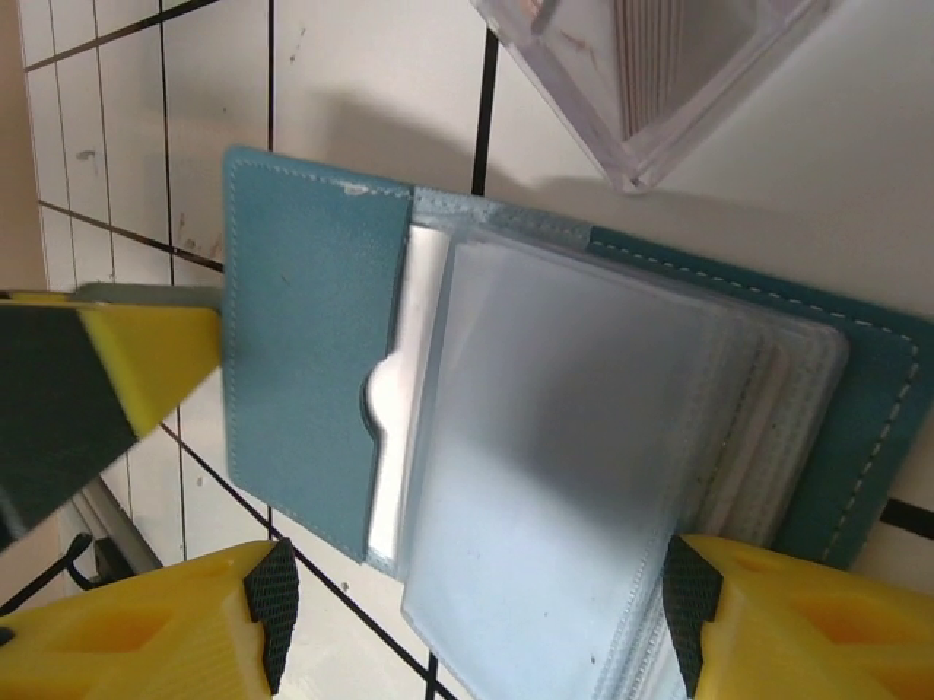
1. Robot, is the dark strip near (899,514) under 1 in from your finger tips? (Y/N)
N.
